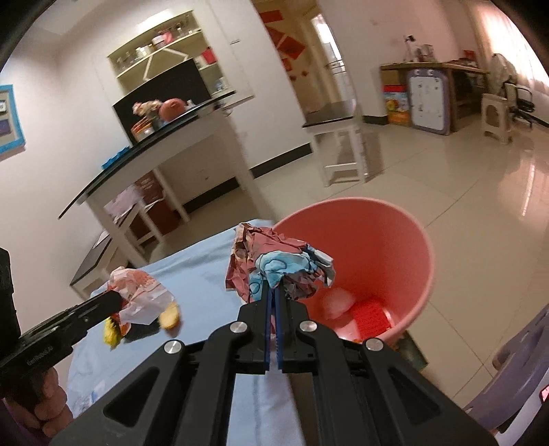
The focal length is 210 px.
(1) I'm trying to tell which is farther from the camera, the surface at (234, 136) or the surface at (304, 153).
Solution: The surface at (304, 153)
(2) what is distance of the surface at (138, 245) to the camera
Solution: 167.9 cm
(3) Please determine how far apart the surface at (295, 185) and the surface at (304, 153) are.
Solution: 63.8 cm
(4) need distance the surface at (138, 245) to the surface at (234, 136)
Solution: 156.3 cm
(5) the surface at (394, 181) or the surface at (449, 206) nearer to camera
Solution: The surface at (449, 206)
